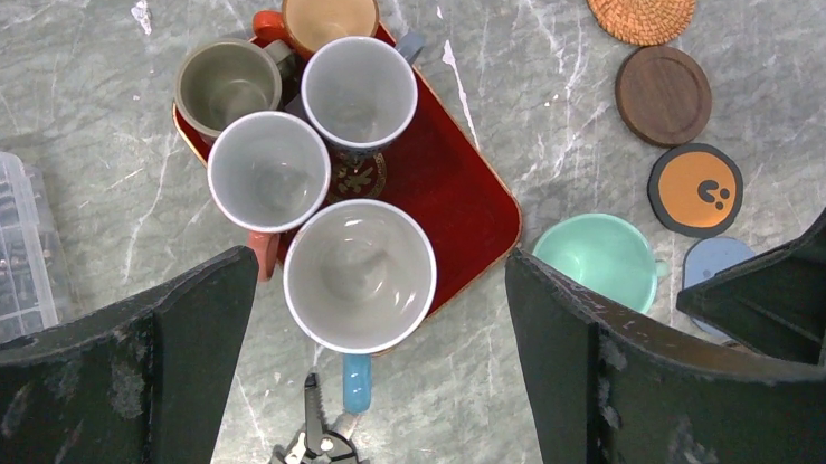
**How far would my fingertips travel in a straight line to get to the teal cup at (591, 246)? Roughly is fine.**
257 millimetres.

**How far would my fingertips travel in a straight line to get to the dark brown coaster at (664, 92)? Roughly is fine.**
373 millimetres.

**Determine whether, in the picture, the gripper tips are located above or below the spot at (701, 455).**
Above.

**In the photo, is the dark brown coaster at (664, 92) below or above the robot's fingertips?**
Above.

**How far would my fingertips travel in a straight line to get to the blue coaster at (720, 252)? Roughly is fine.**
386 millimetres.

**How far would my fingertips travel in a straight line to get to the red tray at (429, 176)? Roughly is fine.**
234 millimetres.

